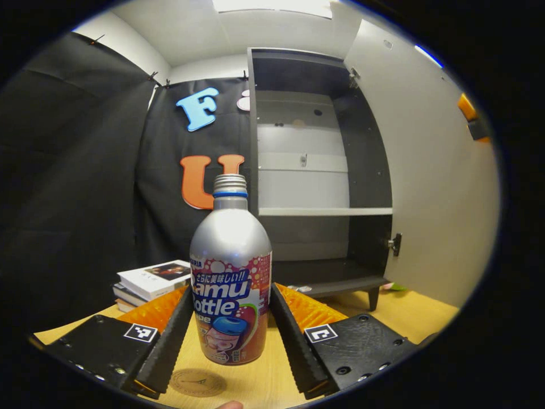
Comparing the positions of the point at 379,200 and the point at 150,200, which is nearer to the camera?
the point at 379,200

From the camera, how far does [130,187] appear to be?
62.9 cm

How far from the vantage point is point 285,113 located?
651 mm

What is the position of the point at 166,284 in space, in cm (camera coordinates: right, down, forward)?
(-24.1, 22.0, 33.5)

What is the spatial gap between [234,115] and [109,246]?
94.1cm

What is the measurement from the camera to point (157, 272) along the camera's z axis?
397mm

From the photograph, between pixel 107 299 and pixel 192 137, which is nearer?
pixel 107 299

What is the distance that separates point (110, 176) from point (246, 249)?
798 mm

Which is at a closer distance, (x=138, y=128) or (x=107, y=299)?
(x=107, y=299)

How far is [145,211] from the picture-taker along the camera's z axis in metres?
0.684

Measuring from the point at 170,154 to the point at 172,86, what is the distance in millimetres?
615

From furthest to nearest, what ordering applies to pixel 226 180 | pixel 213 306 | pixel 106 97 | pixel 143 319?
1. pixel 106 97
2. pixel 226 180
3. pixel 213 306
4. pixel 143 319

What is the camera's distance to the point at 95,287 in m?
0.398

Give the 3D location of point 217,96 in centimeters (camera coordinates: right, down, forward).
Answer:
(-28.6, -72.3, 85.0)

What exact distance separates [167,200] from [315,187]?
620 mm

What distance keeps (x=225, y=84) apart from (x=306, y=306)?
1.237 m

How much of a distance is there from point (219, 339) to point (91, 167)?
2.662 ft

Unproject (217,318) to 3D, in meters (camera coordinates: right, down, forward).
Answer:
(-0.031, 0.083, 0.091)

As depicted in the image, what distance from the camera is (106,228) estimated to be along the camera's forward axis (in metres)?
0.502

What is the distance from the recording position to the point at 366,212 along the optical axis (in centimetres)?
35.5

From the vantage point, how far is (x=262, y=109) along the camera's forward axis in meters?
0.645

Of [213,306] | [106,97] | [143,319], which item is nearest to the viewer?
[143,319]

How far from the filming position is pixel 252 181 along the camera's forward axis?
1.127 feet
